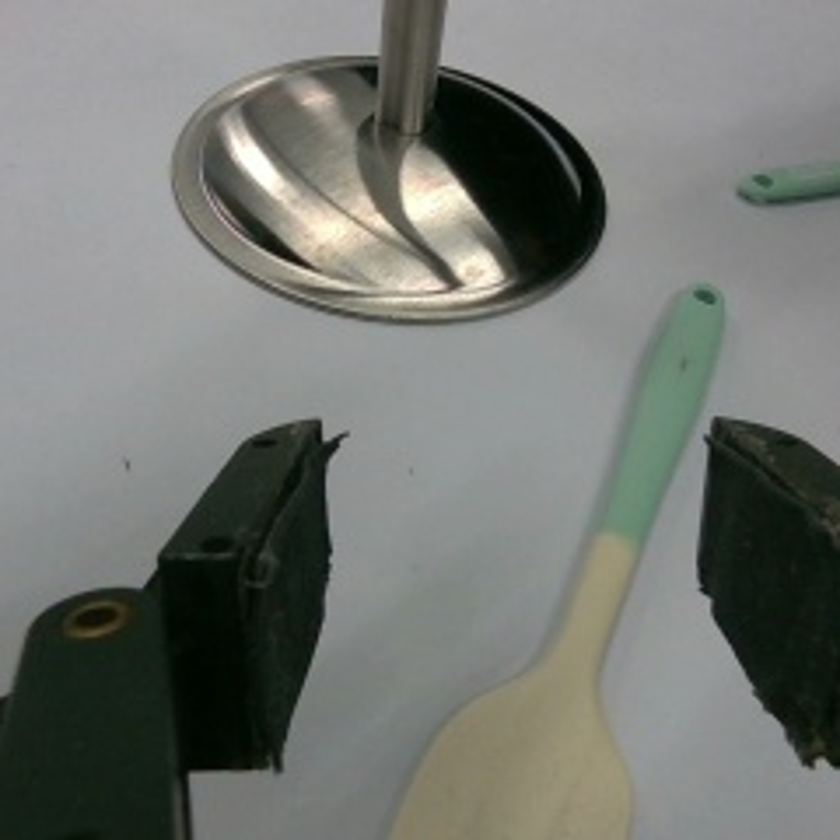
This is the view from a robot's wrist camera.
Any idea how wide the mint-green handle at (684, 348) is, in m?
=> 0.017
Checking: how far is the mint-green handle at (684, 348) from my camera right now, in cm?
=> 22.3
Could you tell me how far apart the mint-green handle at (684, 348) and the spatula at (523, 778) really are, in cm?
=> 13.1
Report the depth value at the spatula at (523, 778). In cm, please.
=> 14.4
